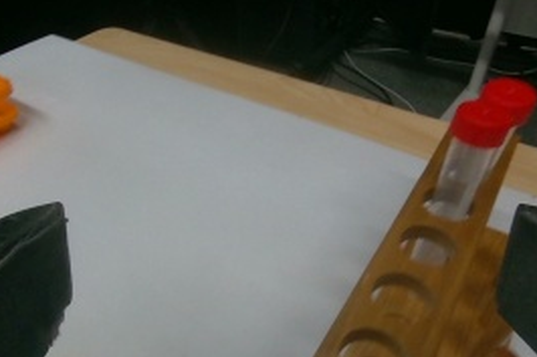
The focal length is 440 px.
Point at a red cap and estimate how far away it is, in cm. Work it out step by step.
Location: (507, 91)
Edge pixels: (492, 80), (531, 112)
Apparent size = √((531 − 492)² + (112 − 80)²) = 50 px
Real size ≈ 2.1 cm
Distance from the camera = focal length × real size ÷ apparent size = 440 × 2.1 ÷ 50 = 18.5 cm
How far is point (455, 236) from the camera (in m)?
0.185
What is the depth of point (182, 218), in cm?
32.4
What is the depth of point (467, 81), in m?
1.679
